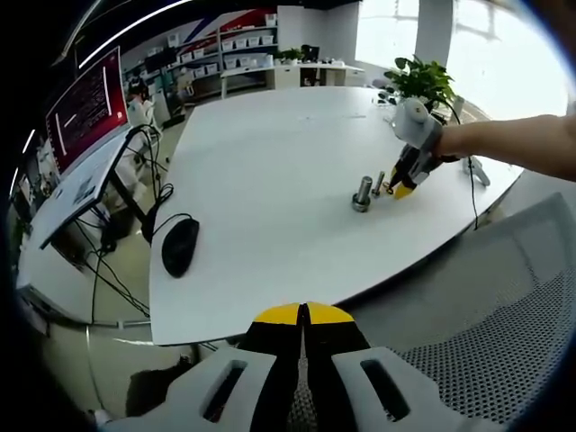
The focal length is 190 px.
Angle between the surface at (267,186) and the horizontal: 0°
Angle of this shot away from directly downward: 40°
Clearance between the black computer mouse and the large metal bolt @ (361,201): 0.29 m
